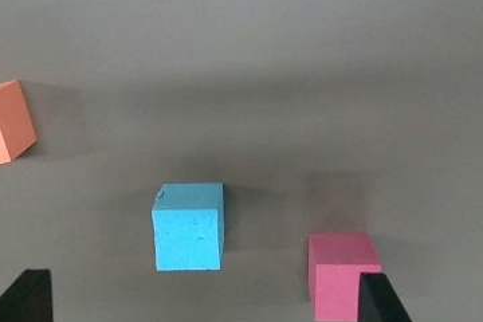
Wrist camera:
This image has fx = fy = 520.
**How far forward must the end effector still travel before its fingertips draw even with the blue block at x=187, y=209?
(A) 58.6 cm
(B) 28.2 cm**
B

**With respect to the gripper, is the blue block at x=187, y=209 located on the left or on the right?
(A) right
(B) left**
B

